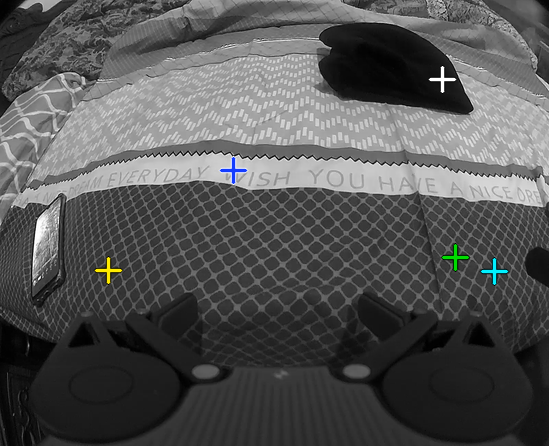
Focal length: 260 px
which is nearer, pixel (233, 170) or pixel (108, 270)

The nearer one is pixel (108, 270).

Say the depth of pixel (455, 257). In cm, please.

Roughly 17.5 cm.

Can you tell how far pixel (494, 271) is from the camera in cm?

About 16.2 cm.

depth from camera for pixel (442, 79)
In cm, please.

Pixel (442, 79) sits about 26.0 cm away.

